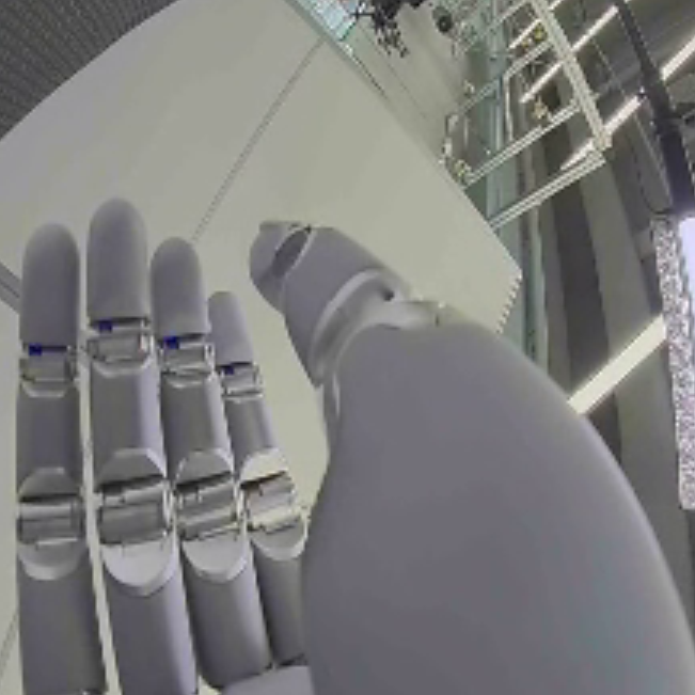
Tell me whether the spot at pixel [325, 40] is closer to the camera than the spot at pixel [158, 46].
A. Yes
B. No
B
For the spot at pixel [75, 11] and the spot at pixel [661, 232], whose distance to the camera is larger?
A. the spot at pixel [661, 232]
B. the spot at pixel [75, 11]
A
What's the distance to the spot at pixel [225, 116] from the camera position?
A. 223.4 cm
B. 120.8 cm
B
Let me know the depth of the spot at pixel [193, 78].
A. 79.0 cm
B. 113.0 cm
C. 231.6 cm
D. 161.8 cm
B
the depth at the spot at pixel [174, 81]?
A. 163.6 cm
B. 244.4 cm
C. 109.6 cm
C
